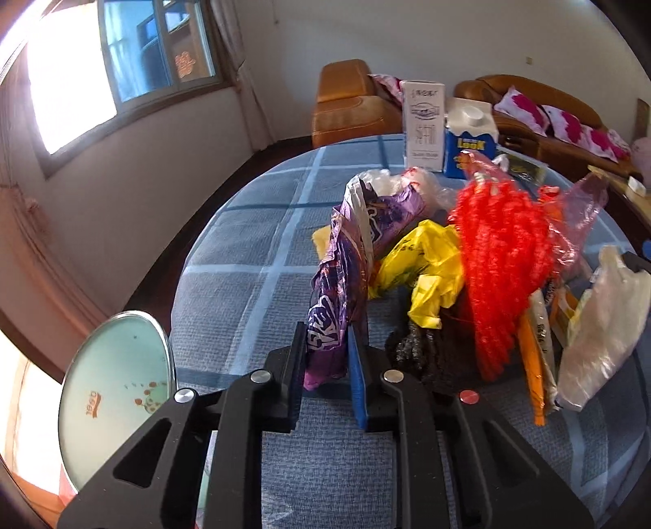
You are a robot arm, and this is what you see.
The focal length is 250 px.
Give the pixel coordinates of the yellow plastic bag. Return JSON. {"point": [423, 265]}
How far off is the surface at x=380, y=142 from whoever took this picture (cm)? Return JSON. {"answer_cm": 41.5}
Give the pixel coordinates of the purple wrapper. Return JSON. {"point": [342, 285]}
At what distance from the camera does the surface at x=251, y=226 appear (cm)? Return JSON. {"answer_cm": 26.7}
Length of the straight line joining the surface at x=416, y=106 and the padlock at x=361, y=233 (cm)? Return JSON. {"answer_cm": null}
